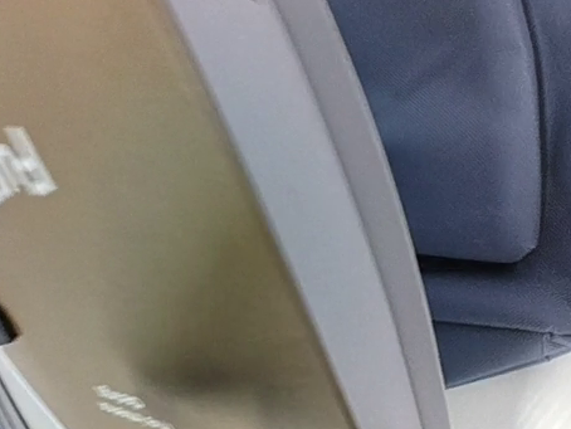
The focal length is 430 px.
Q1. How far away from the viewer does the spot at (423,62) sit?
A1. 164 millimetres.

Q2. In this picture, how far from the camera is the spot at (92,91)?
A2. 63 millimetres.

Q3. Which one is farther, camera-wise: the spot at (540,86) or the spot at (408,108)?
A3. The spot at (408,108).

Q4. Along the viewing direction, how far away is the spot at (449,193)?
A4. 156 millimetres.

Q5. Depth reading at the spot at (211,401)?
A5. 91 millimetres.

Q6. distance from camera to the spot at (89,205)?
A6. 76 millimetres.

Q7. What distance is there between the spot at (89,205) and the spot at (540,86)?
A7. 147 millimetres.

